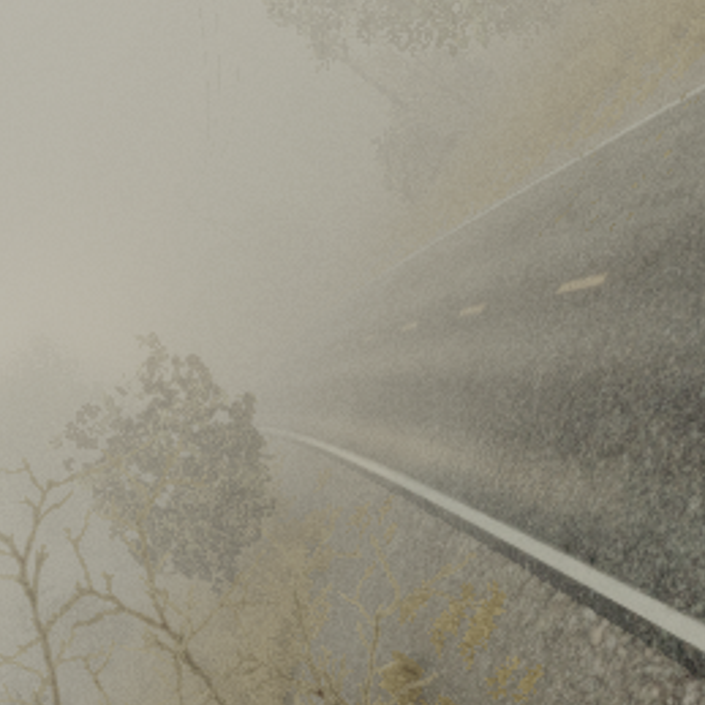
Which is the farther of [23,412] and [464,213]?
[23,412]

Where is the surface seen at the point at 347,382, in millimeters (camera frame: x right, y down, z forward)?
(-133, 869, 26152)

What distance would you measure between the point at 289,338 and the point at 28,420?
17.1 meters

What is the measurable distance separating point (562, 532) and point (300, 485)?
53.8ft

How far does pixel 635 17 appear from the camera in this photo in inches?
730

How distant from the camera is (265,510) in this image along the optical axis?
67.7 feet

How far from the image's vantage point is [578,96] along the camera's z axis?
1974cm

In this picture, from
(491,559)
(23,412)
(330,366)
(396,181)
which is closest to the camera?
(491,559)

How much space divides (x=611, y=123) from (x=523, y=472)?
29.3ft

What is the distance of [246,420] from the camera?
21582 millimetres

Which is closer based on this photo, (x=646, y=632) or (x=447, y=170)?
(x=646, y=632)

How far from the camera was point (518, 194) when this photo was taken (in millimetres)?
20076

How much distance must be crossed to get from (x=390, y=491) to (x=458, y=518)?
4210 mm

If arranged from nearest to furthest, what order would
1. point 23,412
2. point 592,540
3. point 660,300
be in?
point 592,540 < point 660,300 < point 23,412

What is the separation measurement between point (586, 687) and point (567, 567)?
52.1 inches

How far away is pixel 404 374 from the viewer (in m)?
19.6

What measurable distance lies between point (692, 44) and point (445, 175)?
736 inches

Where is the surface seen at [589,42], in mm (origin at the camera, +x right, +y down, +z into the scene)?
(5905, -7731, 21387)

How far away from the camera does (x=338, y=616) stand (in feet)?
48.6

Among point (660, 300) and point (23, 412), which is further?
point (23, 412)
